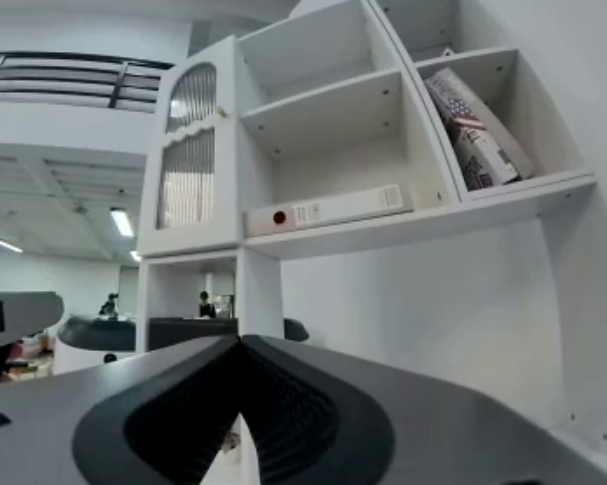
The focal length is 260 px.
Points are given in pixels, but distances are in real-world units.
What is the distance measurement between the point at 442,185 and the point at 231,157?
0.432 meters

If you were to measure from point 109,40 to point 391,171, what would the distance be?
3.709 meters

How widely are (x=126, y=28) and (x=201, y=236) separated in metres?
3.814

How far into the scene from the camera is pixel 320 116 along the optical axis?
0.624 metres

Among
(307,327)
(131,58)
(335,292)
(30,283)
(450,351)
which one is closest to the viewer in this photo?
(450,351)

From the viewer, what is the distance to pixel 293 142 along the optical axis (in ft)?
2.362

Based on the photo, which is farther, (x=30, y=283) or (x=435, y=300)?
(x=30, y=283)

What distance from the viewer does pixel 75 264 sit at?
4.639 metres

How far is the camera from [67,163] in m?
2.034

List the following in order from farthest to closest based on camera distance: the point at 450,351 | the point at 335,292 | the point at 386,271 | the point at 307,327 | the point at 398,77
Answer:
the point at 307,327 > the point at 335,292 > the point at 386,271 > the point at 450,351 > the point at 398,77

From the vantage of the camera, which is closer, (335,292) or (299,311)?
(335,292)

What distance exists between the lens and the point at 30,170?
175.7 centimetres

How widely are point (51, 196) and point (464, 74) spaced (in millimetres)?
3982

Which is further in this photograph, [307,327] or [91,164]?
[91,164]

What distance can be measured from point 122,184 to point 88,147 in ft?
3.511

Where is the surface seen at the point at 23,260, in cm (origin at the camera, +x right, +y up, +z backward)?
(-614.7, -66.4, -392.1)

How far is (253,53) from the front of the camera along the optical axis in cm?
70.8

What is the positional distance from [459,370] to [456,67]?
0.868m

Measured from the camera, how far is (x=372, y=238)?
55.0 cm

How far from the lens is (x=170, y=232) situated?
555mm

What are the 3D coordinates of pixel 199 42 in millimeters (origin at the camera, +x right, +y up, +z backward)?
(-1474, 3056, -3123)

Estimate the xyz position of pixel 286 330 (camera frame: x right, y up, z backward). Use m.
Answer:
(-0.075, -0.449, -1.340)

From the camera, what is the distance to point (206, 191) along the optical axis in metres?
0.568
